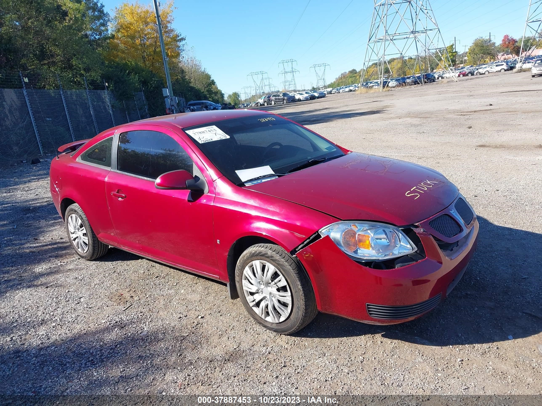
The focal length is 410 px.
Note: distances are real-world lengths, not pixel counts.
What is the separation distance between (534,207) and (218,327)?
4500mm

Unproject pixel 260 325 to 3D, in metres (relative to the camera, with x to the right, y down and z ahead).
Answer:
(-0.09, 1.03, 3.41)

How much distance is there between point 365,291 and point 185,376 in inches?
54.8

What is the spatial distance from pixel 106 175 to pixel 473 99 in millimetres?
22661

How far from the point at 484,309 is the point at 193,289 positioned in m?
2.66

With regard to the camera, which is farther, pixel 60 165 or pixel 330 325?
pixel 60 165

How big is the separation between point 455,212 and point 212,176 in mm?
2005

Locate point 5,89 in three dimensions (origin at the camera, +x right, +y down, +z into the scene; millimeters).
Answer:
(-8689, -3716, 13297)

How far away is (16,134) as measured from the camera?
1382 centimetres

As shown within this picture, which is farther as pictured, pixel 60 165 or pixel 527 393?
pixel 60 165

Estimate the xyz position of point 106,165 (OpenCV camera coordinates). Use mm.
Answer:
(-1818, -410, 4484)

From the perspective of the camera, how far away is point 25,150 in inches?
561

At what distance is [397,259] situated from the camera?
2768 mm

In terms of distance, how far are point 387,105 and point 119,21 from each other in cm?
2668

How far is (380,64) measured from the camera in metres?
61.7

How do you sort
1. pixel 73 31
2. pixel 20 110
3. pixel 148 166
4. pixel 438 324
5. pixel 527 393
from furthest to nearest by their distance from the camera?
pixel 73 31, pixel 20 110, pixel 148 166, pixel 438 324, pixel 527 393

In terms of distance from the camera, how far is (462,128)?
42.6 ft

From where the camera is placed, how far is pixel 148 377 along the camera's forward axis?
2.89m

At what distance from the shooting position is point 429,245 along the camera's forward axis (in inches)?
111

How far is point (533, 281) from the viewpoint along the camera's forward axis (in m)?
3.58

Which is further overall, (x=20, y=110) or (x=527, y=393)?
(x=20, y=110)

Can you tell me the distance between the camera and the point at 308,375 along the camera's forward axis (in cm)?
277

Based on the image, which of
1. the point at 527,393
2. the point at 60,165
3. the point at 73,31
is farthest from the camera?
the point at 73,31
